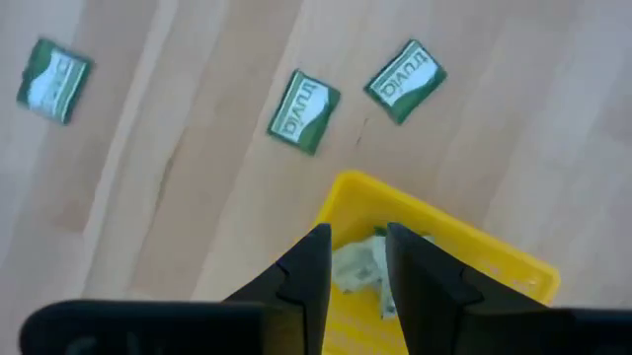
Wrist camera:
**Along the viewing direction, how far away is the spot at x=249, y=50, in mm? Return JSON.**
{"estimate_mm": 227}

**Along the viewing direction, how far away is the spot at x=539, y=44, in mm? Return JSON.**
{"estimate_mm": 232}

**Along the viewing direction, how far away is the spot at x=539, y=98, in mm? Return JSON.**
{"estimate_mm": 237}

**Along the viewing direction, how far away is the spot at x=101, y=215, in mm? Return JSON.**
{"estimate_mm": 236}

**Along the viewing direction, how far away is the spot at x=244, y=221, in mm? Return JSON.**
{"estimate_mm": 240}

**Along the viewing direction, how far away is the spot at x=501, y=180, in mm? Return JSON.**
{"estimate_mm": 243}

